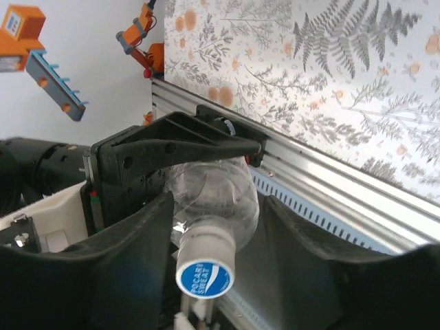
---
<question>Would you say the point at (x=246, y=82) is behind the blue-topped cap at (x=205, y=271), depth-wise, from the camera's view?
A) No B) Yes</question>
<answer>B)</answer>
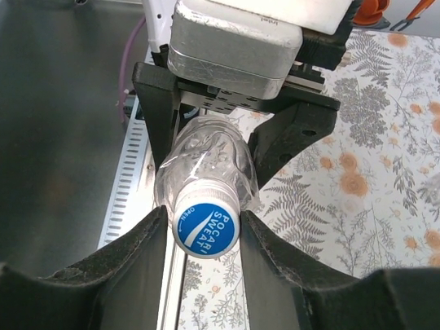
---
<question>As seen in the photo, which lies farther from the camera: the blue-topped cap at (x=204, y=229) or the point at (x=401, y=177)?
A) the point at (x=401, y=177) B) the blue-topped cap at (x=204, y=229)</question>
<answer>A)</answer>
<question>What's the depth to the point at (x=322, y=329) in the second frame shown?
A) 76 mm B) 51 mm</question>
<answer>B)</answer>
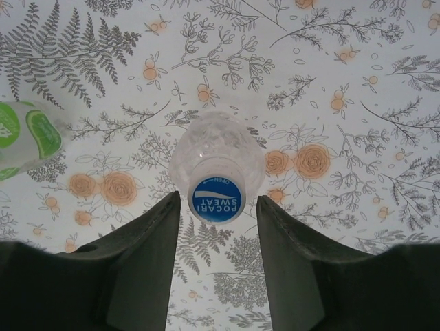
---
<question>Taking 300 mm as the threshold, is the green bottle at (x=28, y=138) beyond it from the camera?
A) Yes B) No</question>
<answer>B)</answer>
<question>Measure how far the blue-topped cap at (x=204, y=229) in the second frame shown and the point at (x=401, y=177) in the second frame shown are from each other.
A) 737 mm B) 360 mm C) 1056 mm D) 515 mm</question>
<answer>D)</answer>
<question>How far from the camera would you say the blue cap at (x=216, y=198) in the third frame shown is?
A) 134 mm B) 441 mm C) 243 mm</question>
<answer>A)</answer>
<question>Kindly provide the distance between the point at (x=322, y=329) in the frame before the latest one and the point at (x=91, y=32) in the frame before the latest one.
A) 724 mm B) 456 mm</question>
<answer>A)</answer>
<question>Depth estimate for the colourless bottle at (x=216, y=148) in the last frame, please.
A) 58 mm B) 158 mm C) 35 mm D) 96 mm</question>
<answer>B)</answer>
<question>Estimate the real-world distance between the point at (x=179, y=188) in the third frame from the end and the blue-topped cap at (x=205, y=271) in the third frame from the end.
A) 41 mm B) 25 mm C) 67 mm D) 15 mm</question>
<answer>C)</answer>
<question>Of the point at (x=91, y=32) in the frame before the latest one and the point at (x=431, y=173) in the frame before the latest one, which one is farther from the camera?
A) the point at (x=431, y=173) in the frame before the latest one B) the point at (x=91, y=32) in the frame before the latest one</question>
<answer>B)</answer>
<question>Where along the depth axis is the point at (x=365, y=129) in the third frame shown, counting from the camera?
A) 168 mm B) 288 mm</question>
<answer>B)</answer>
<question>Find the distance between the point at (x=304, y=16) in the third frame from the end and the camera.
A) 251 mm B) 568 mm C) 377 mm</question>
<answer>C)</answer>
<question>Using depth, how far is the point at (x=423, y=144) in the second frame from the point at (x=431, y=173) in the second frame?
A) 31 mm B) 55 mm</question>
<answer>B)</answer>
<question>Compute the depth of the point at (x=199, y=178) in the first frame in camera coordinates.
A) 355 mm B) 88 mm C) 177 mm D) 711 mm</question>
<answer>C)</answer>
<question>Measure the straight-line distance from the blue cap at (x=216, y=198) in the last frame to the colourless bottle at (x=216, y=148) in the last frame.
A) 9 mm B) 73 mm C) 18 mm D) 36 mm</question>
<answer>D)</answer>
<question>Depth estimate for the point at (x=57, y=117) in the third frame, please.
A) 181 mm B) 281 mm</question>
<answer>B)</answer>
